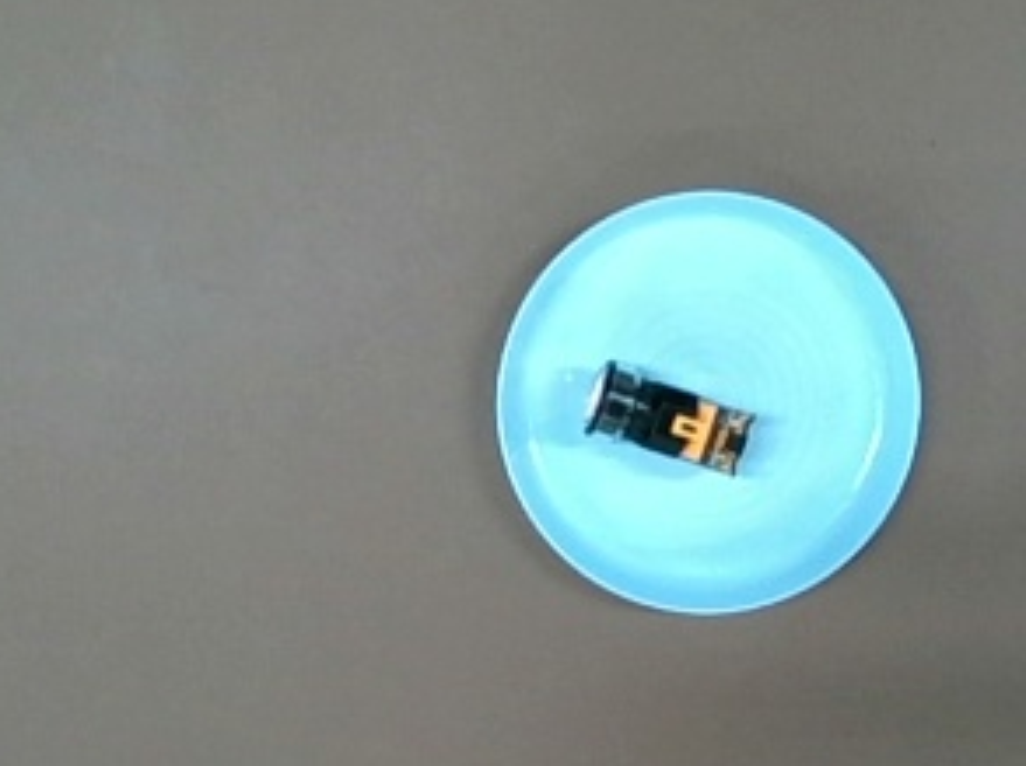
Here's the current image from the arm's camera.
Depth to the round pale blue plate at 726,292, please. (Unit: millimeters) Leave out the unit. 607
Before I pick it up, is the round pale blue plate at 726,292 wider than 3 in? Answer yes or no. yes
